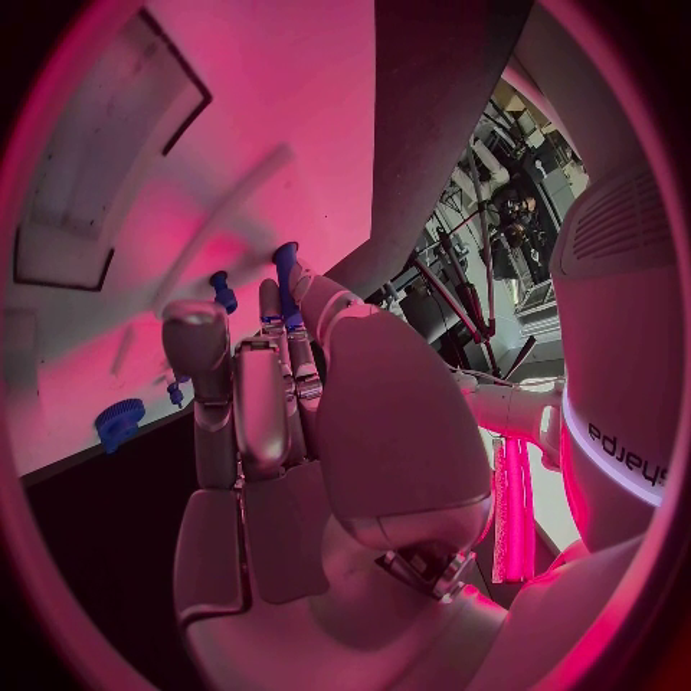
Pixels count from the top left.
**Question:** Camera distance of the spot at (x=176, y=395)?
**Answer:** 15.5 centimeters

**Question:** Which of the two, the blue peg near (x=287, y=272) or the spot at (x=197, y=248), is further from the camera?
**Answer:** the blue peg near (x=287, y=272)

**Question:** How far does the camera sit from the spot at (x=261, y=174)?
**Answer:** 7.4 centimeters

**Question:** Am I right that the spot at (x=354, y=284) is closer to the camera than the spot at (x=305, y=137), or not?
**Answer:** no

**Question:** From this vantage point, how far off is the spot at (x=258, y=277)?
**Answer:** 14.0 centimeters

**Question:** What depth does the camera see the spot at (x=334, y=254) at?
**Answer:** 20.4 centimeters

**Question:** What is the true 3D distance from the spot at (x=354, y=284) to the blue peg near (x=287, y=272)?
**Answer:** 26.9 centimeters

